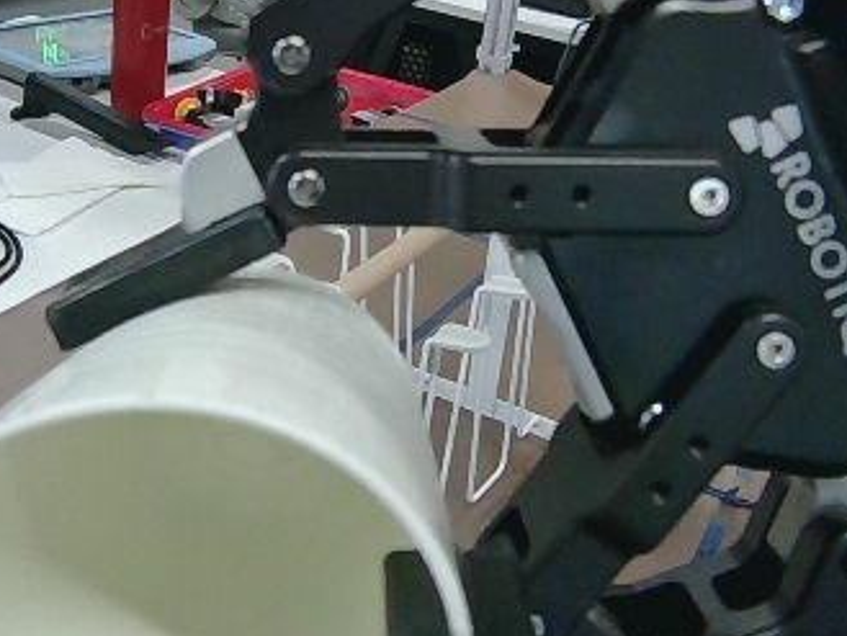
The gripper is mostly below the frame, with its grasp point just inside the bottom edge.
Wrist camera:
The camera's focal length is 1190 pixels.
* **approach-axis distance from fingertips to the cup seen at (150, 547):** 1.8 in.
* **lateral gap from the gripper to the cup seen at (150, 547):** 2.0 in to the left.
